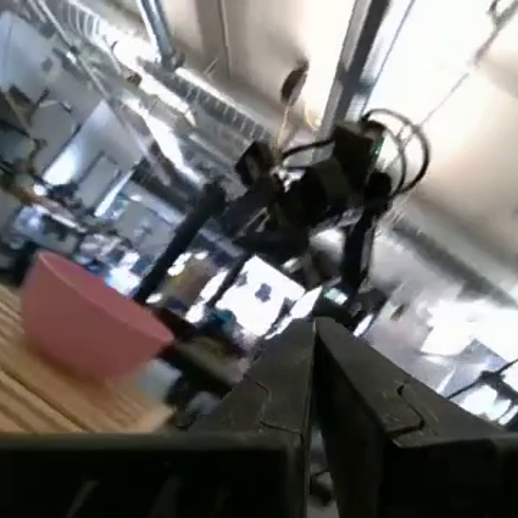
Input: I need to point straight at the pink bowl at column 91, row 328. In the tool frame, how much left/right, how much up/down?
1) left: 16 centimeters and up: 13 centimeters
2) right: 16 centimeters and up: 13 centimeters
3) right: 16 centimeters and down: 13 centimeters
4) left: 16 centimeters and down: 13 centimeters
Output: 4
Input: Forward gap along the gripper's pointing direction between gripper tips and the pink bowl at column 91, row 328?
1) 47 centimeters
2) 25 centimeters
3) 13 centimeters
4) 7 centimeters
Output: 2
